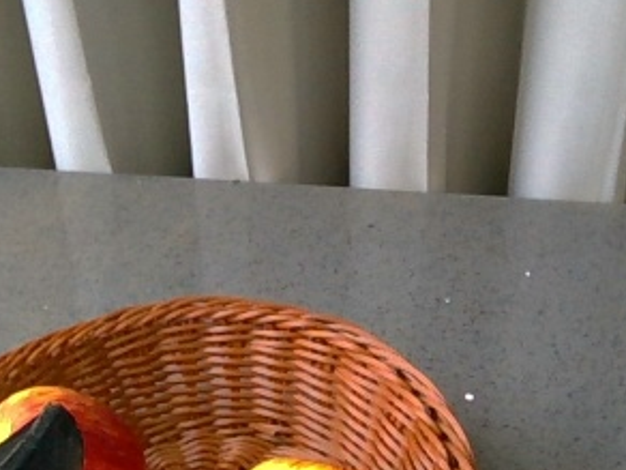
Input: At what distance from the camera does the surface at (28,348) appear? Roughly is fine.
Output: Approx. 41 centimetres.
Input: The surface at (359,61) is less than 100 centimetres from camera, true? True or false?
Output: True.
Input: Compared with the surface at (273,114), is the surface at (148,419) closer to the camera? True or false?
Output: True.
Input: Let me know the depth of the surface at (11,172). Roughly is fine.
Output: Approx. 74 centimetres.
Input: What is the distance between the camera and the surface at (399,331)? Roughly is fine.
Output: Approx. 53 centimetres.
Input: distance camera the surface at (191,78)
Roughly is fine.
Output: Approx. 66 centimetres.
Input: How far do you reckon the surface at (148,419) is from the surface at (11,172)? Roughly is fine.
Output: Approx. 39 centimetres.
